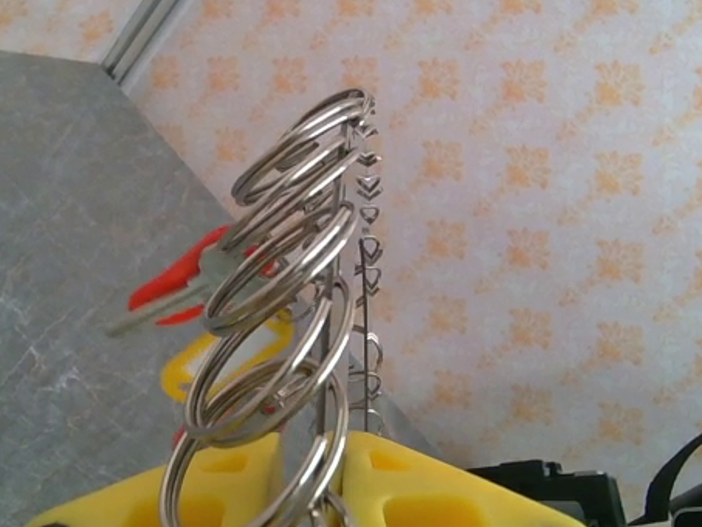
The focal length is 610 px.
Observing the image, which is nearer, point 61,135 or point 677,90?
point 61,135

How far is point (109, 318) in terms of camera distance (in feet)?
1.58

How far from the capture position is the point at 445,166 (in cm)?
72.8

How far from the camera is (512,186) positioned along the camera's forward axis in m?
0.71

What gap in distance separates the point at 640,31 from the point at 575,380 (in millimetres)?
385

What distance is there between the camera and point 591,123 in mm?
671

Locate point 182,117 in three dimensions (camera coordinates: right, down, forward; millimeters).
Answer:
(-236, -205, 825)

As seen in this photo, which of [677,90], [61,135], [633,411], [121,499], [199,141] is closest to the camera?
[121,499]

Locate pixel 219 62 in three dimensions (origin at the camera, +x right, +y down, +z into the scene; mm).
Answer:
(-176, -269, 791)

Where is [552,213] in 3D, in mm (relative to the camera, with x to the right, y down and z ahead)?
(224, -57, 702)

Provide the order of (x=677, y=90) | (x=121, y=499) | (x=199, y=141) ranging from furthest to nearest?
(x=199, y=141)
(x=677, y=90)
(x=121, y=499)

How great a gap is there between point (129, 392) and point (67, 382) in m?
0.05

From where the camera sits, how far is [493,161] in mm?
711

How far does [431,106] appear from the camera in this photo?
0.72 metres

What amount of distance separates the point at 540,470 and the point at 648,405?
0.53 m

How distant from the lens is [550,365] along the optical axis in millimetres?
737

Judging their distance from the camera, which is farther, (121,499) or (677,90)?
(677,90)

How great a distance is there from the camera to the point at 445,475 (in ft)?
0.26

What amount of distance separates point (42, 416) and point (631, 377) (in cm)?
60.8

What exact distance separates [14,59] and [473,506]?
0.72 meters

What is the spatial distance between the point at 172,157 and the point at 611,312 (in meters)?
0.54

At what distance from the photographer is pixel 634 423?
721 millimetres
